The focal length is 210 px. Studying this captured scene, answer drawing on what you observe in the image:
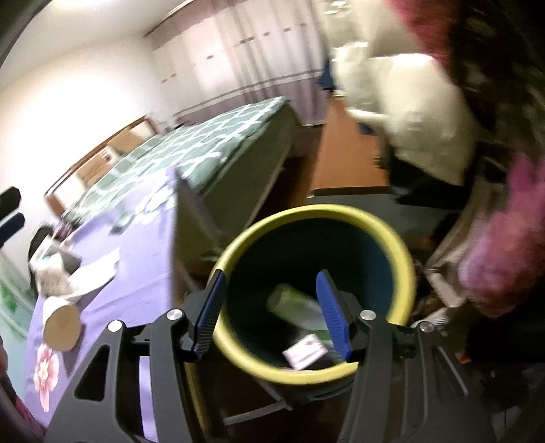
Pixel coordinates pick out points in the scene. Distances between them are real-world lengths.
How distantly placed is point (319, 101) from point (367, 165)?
7.534 feet

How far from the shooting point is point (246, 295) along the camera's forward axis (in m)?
0.290

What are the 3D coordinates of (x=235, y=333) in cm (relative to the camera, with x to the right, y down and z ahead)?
(-4.0, 12.8, 21.7)

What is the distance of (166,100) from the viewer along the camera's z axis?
2796mm

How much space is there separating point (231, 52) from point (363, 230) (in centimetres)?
312.5

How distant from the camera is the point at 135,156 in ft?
6.640

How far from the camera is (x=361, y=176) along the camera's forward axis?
53.3cm

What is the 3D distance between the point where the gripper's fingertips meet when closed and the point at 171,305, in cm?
11.6

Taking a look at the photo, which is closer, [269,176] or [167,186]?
[167,186]

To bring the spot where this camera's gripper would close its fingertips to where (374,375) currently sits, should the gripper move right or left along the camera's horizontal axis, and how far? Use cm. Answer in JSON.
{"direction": "right", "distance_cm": 2.9}

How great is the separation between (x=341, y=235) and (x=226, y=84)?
3117mm

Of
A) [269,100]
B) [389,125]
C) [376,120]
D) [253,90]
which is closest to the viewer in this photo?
[389,125]

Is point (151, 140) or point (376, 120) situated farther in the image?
point (151, 140)

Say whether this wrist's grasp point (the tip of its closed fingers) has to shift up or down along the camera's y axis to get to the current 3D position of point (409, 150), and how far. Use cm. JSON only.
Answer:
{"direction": "up", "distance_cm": 11.1}

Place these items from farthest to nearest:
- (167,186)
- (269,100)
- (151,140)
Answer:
(151,140) > (269,100) > (167,186)

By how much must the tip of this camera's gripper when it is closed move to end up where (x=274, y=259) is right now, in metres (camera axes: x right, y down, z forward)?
(0.005, 0.020, 0.194)

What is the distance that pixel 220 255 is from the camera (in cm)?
78.2

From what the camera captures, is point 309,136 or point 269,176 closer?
point 269,176

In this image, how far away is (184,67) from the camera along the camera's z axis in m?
2.415

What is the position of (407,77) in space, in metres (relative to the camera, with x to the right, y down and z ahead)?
(0.125, -0.131, 0.124)

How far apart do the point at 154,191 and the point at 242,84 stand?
9.271ft

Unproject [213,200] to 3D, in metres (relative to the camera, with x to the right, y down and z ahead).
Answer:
(-0.244, -0.096, 0.878)

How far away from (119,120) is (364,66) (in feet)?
10.494

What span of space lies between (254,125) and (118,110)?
2361 millimetres

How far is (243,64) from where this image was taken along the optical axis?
7.454ft

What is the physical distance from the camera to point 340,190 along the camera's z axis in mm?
527

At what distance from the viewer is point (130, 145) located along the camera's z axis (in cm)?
214.2
